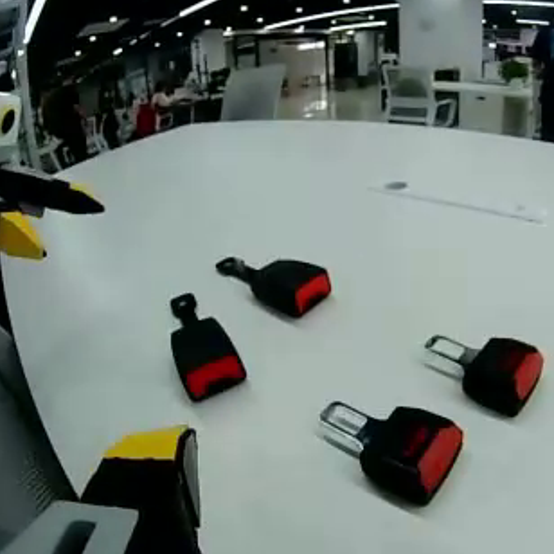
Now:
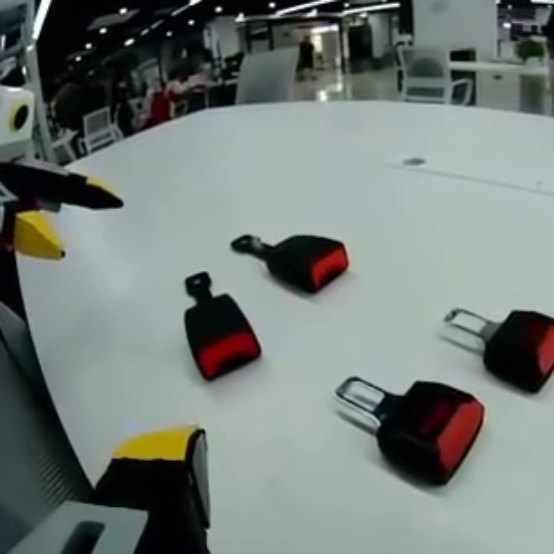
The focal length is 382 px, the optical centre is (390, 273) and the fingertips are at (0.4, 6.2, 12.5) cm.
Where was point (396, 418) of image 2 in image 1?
[379, 442]
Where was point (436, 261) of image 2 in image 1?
[416, 288]
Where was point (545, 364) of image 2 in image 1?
[522, 390]
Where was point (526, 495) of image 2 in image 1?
[505, 514]
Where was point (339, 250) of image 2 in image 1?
[321, 276]
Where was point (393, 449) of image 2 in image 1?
[376, 472]
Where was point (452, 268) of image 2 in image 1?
[432, 295]
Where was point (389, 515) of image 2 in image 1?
[372, 534]
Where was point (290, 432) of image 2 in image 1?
[276, 454]
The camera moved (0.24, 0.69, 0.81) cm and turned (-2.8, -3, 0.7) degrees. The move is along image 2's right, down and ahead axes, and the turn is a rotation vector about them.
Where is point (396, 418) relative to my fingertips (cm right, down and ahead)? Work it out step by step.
Match in image 1: (379, 442)
Lens distortion: too large to triangulate
Depth by eye ≈ 20.3 cm
Right of the camera ≈ 0.3 cm
Down from the camera ≈ 8.1 cm
Offset = (right, down, depth) - fingertips = (0.3, 8.1, 20.3) - (0.4, 6.2, 12.5) = (-0.1, 1.9, 7.8) cm
If I closed now, would that point be between the fingertips? no
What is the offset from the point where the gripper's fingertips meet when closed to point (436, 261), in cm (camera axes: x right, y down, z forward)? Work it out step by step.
Match in image 1: (416, 288)
Lens distortion: small
Without the rotation = (416, 288) rotated by (2.8, 3, -0.7) degrees = (436, 269)
Shift in y = 269 - 261 = 8 px, too small to triangulate
Depth by eye ≈ 38.1 cm
Right of the camera = (x - centre x) * depth / focal length = (436 - 390) * 38.1 / 382 = 4.6 cm
Down from the camera = (y - centre y) * depth / focal length = (261 - 273) * 38.1 / 382 = -1.2 cm
Offset = (right, down, depth) - fingertips = (4.6, -1.2, 38.1) - (0.4, 6.2, 12.5) = (4.2, -7.4, 25.6) cm
If I closed now, would that point be between the fingertips? no
